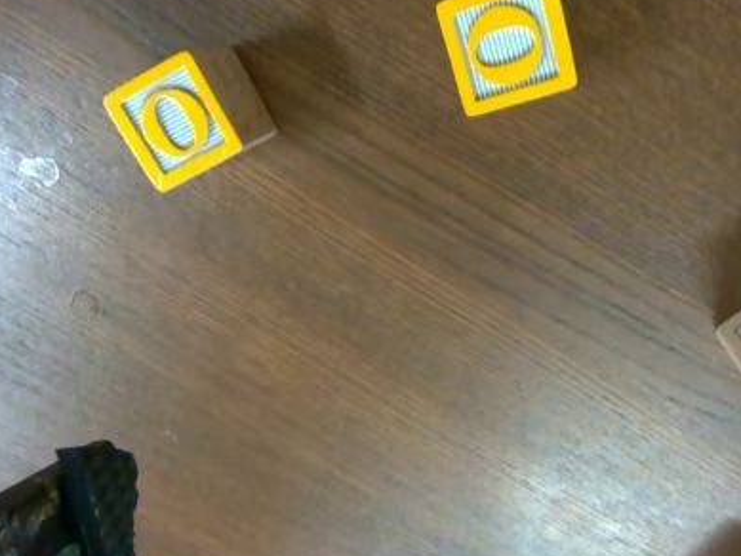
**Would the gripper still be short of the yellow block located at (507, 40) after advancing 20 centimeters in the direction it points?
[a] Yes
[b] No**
b

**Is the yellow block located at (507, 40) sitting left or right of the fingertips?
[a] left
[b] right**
b

